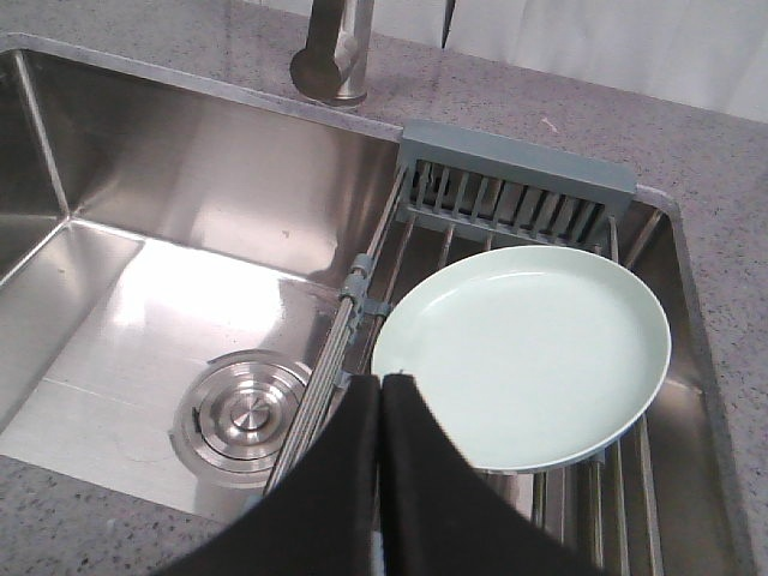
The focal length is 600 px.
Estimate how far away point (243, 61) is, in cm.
55.7
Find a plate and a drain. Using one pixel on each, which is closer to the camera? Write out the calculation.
Plate: at (534, 348), depth ≈ 39.8 cm
Drain: at (235, 413), depth ≈ 53.3 cm
Depths: 39.8 < 53.3
Closer to the camera: plate
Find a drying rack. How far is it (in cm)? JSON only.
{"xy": [481, 191], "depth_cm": 51.3}
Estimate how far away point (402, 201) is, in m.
0.529
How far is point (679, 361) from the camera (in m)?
0.386
